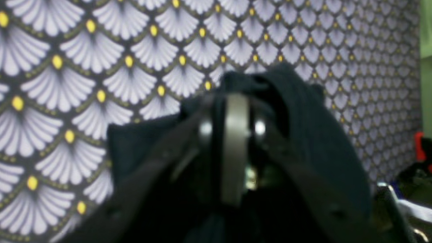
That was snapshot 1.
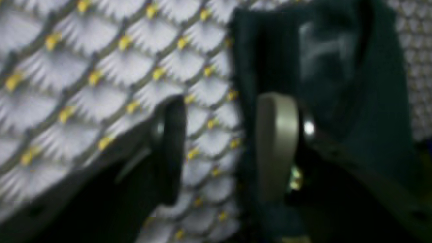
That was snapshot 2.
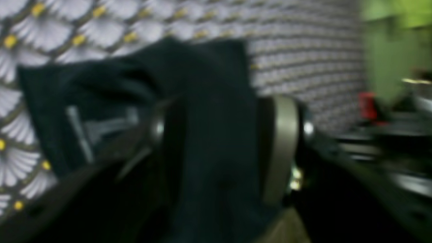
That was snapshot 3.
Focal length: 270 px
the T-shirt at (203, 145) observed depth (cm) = 24.4
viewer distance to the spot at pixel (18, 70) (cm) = 16.8
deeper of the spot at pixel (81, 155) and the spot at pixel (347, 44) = spot at pixel (347, 44)
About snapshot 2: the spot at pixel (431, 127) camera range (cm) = 42.6
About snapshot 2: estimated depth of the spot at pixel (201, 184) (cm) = 20.3
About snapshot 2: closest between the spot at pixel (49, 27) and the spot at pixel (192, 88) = spot at pixel (49, 27)
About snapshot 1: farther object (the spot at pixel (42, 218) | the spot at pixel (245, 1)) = spot at pixel (245, 1)
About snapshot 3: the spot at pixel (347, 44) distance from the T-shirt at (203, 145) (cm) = 38.4
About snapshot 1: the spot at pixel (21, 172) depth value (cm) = 13.2
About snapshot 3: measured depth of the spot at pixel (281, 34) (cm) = 35.4
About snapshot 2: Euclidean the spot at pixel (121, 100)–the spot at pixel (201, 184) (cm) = 8.5
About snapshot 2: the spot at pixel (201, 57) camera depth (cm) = 19.2
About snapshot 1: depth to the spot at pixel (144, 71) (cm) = 17.3
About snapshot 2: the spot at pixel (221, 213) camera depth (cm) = 21.6
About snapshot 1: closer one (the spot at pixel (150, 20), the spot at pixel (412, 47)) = spot at pixel (150, 20)
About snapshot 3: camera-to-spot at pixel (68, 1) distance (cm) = 18.7
